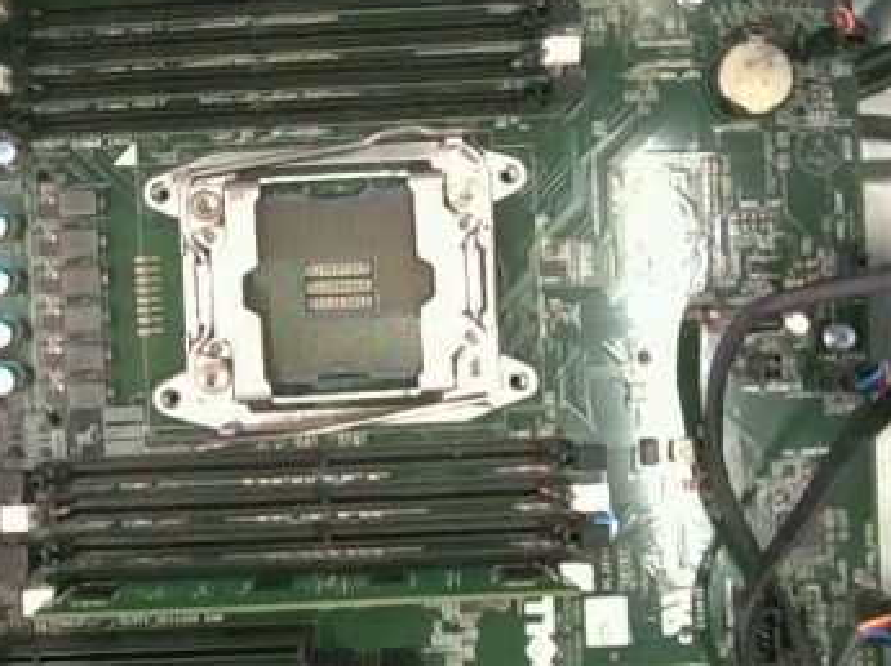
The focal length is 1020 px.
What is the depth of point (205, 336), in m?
0.275
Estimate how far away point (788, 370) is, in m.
0.272
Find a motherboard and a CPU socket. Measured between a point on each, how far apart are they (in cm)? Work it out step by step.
Motherboard: pixel (189, 329), depth ≈ 27.5 cm
CPU socket: pixel (337, 259), depth ≈ 27.5 cm
Offset in the image plane ≈ 4.4 cm
Depth offset = 27.5 − 27.5 = 0.0 cm
Straight-line distance = √(offset in the image plane² + depth offset²) = √(4.4² + 0.0²) = 4.4 cm
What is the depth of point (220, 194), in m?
0.274
